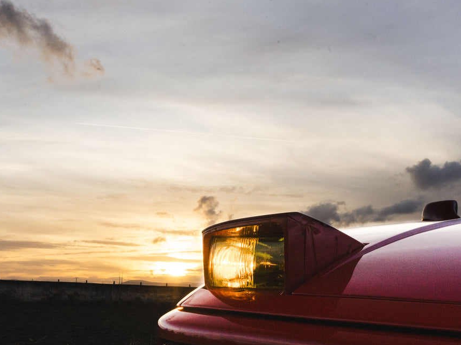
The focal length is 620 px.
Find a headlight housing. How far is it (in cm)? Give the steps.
Pixel: (269, 252)
Edge pixels: (204, 260), (361, 243)
Apparent size = sqrt((361 - 204)**2 + (260 - 243)**2) = 158 px
Physical size ~ 37.8 cm
Depth = focal length * physical size / apparent size = 620 * 37.8 / 158 = 148.3 cm
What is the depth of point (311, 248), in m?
1.516
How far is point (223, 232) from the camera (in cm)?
152.4
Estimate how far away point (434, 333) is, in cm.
118.9
